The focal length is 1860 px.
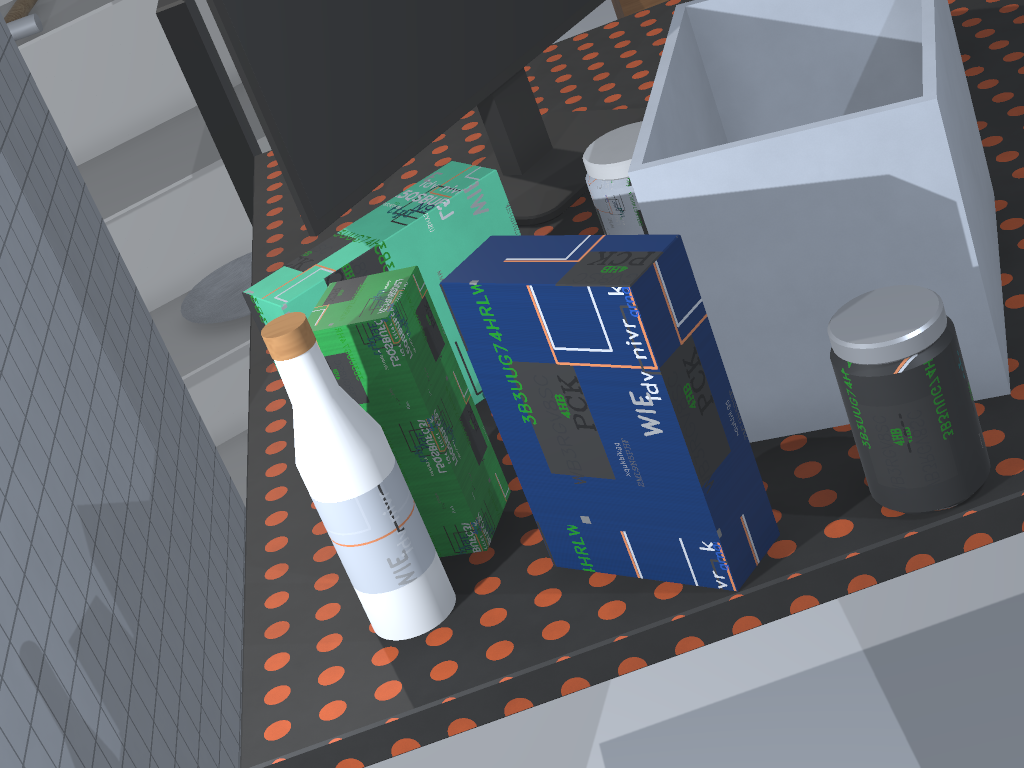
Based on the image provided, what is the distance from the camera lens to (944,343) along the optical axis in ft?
3.648

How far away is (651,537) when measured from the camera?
1175mm

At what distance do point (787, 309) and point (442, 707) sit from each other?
34.7 cm

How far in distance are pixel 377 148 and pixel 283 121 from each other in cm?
11.4

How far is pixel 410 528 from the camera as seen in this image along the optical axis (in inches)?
47.69

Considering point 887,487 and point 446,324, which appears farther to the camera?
point 446,324

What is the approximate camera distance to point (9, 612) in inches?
57.21

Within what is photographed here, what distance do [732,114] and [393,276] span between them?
1.214 feet

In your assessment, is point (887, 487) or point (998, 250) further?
point (998, 250)

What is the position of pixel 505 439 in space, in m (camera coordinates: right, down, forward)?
(-0.004, 0.036, 1.200)

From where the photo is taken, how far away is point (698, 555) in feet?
3.803

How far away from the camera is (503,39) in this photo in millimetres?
1787

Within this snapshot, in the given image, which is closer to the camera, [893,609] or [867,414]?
[867,414]

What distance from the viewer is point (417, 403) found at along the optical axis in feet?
4.065

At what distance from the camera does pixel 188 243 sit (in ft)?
10.313

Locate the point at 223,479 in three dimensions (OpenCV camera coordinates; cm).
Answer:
(-36.4, 12.1, 235.0)

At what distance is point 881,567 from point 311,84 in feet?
2.312

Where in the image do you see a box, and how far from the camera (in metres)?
(614,405), 1.122 metres
